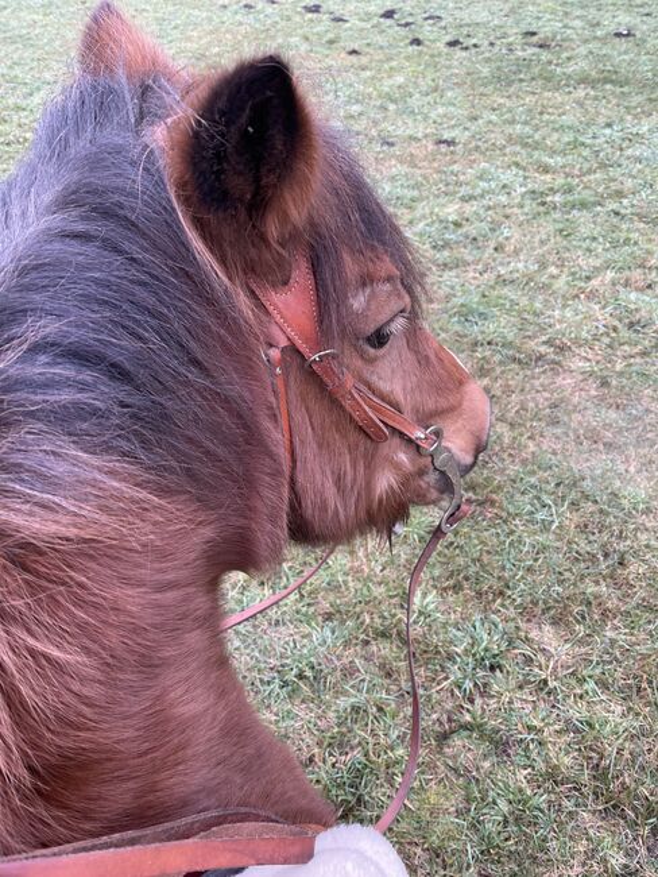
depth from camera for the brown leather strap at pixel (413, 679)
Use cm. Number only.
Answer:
114.7
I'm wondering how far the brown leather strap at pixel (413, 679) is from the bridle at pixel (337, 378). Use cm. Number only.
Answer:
45.2
